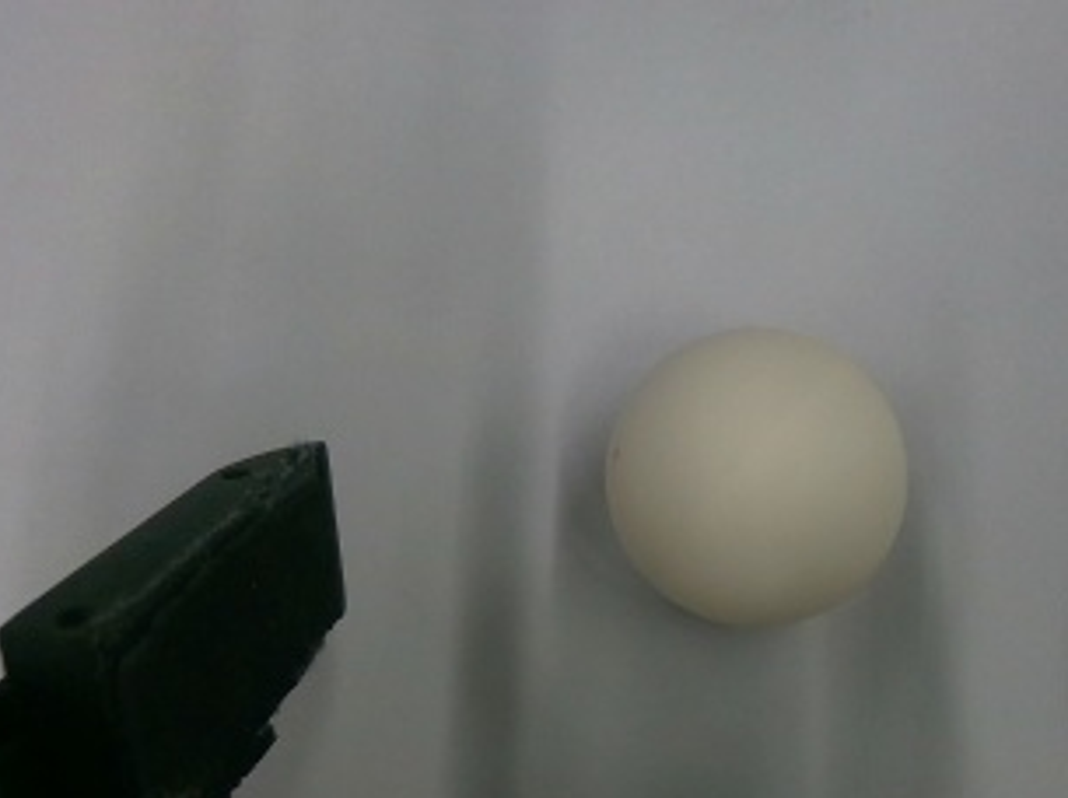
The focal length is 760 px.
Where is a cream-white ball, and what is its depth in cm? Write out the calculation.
Location: (758, 474)
Endpoints: (607, 477), (908, 477)
Span in pixels = 908 - 607 = 301 px
Real span: about 3.7 cm
Depth = focal length * real span / span in pixels = 760 * 3.7 / 301 = 9.3 cm
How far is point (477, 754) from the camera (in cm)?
11.8
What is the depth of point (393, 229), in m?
0.13
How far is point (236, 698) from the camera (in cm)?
6.6
